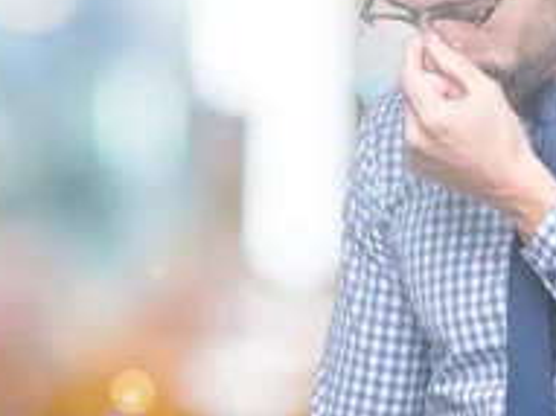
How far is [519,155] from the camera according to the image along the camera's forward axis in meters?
2.58

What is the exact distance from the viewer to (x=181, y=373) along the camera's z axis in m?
9.86

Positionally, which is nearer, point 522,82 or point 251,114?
point 522,82

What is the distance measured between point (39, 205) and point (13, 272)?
525 centimetres

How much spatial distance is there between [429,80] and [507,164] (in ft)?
0.23

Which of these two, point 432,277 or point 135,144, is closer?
point 432,277

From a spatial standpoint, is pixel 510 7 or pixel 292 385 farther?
pixel 292 385

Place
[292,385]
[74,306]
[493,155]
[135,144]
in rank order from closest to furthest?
[493,155] → [292,385] → [74,306] → [135,144]

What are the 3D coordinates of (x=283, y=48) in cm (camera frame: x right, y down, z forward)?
(2, -42, 1125)

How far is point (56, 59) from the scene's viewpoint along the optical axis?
19.7 m

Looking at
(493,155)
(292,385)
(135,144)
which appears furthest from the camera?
(135,144)

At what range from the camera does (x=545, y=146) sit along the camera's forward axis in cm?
276

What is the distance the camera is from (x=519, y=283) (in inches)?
109

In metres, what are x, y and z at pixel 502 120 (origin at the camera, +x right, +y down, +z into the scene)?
(0.13, -0.05, 2.56)

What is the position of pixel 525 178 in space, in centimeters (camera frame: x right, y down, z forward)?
(15, -2, 259)

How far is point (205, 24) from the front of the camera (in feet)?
41.4

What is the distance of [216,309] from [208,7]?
107 cm

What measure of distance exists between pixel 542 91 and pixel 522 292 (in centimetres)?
14

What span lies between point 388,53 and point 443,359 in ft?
0.92

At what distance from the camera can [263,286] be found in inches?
481

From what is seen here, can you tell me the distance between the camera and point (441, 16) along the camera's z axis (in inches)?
105

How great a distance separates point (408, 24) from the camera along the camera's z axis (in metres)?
2.71

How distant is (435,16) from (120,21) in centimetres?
1677
